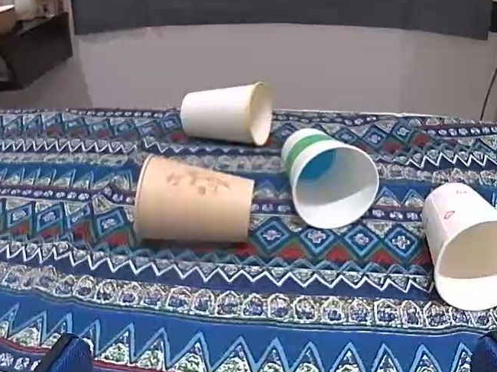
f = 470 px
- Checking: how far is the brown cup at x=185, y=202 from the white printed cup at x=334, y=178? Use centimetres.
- Estimated: 16.1 cm.
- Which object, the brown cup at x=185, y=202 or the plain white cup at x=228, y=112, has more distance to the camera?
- It would be the plain white cup.
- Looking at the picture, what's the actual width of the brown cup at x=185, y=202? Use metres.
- I'd estimate 0.058 m.
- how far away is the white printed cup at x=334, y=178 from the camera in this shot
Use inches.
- Somewhere near 17.7 in.
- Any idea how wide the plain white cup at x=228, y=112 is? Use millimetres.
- I'd put it at 60 mm.
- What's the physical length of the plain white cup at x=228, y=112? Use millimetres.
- I make the plain white cup at x=228, y=112 about 109 mm.
